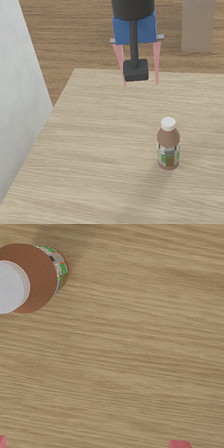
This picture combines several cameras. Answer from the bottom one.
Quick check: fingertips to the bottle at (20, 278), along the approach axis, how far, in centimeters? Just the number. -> 7.0
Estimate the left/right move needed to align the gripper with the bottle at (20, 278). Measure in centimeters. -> left 3.9
